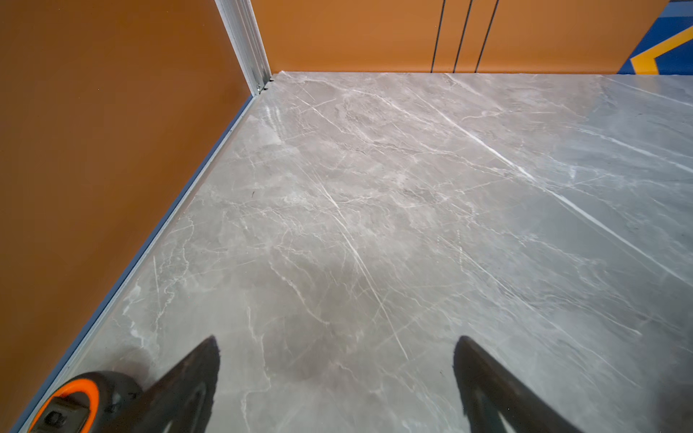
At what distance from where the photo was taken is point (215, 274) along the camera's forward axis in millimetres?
245

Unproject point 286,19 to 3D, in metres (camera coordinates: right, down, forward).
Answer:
(-0.090, -0.317, 0.429)

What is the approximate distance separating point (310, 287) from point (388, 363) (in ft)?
0.28

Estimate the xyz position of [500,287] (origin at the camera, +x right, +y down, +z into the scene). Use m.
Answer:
(0.139, 0.060, 0.207)

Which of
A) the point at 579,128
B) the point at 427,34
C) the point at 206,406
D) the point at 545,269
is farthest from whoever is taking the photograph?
the point at 427,34

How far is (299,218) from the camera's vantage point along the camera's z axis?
272 millimetres

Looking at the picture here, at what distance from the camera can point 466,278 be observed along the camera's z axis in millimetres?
214

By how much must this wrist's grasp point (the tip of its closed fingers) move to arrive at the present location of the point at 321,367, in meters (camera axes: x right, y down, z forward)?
(-0.012, 0.063, 0.095)

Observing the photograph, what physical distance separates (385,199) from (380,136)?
10.2 cm

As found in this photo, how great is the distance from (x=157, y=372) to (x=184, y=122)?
292 mm

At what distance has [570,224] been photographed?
23.1 cm

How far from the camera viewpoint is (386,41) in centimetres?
42.3

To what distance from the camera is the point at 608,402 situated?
16.0 centimetres

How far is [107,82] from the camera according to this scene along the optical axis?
0.25 metres

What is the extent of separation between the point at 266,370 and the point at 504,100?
42.8 centimetres

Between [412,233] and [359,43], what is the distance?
0.36m

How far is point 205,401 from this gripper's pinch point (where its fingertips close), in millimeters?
47

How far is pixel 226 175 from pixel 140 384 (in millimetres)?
218

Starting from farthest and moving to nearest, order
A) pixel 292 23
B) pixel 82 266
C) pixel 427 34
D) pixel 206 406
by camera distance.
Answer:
1. pixel 292 23
2. pixel 427 34
3. pixel 82 266
4. pixel 206 406

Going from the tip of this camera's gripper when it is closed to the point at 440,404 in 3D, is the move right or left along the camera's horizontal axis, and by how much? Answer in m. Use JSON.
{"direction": "right", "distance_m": 0.072}

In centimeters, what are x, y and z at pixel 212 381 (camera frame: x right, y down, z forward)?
(-4.5, 5.7, 8.7)

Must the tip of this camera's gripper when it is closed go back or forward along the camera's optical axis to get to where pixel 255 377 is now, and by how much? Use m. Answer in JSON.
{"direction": "forward", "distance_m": 0.097}

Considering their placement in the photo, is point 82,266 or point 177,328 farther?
point 82,266

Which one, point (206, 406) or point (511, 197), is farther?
point (511, 197)

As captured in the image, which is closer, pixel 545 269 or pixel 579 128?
pixel 545 269

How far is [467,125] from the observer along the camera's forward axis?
1.071 ft

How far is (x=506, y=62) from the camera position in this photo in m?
0.41
